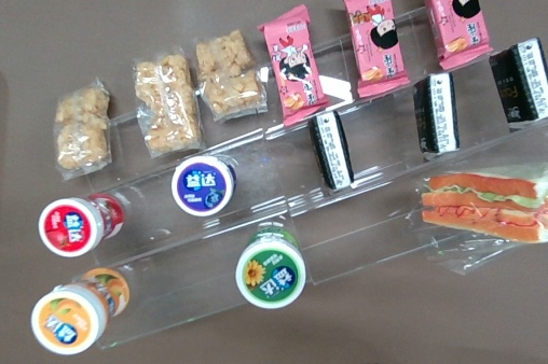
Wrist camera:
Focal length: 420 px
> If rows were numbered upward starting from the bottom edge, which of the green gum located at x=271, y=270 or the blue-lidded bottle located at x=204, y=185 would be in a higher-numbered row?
the blue-lidded bottle
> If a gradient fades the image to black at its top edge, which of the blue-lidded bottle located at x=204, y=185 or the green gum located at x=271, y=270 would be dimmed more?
the blue-lidded bottle
